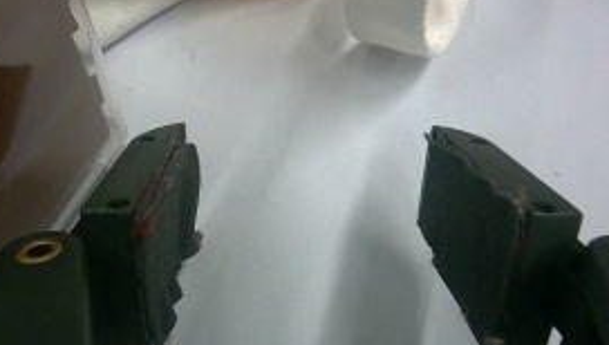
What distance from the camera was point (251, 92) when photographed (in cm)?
13.8

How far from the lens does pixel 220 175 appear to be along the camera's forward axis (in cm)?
12.3

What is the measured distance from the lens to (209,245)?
11.3 cm

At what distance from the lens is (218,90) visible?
137mm

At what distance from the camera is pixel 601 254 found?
6.6 cm

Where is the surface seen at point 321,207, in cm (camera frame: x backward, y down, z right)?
(-12.2, 0.8, 0.4)

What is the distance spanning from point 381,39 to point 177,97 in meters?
0.058

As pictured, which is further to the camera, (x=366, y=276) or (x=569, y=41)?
(x=569, y=41)

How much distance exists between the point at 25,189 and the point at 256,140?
60 millimetres

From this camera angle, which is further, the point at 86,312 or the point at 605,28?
the point at 605,28

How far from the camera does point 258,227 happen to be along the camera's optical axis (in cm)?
11.7

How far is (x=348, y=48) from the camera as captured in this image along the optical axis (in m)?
0.150

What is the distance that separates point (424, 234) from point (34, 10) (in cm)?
8.3

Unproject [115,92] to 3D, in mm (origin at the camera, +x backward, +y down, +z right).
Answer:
(-133, -23, -54)

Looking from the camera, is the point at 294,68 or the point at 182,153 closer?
the point at 182,153

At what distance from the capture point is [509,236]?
0.071m

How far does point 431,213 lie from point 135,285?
2.18 inches

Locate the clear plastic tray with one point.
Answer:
[70,14]
